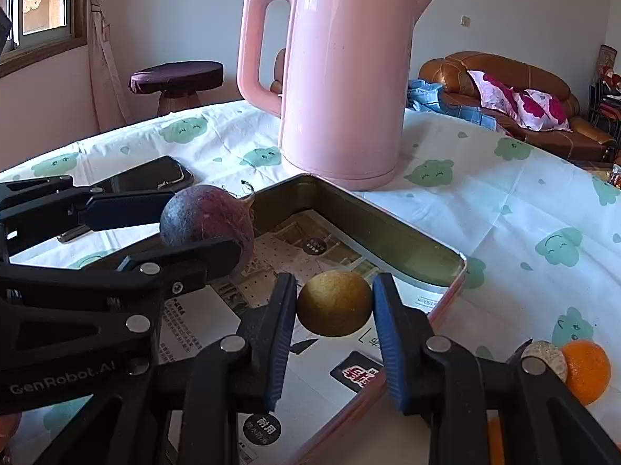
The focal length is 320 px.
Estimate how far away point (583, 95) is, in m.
3.026
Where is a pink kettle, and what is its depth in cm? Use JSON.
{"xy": [341, 102], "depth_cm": 29.9}
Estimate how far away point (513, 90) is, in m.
2.375
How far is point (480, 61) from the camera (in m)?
2.346
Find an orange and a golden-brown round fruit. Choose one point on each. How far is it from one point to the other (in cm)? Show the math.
Orange: pixel (579, 378), depth ~ 12.4 cm
Golden-brown round fruit: pixel (335, 302), depth ~ 10.9 cm
Gap across the image ~ 16.1 cm
Depth gap = 12.4 - 10.9 = 1.5 cm
Straight-line distance = sqrt(gap across the image**2 + depth gap**2) = sqrt(16.1**2 + 1.5**2) = 16.2 cm
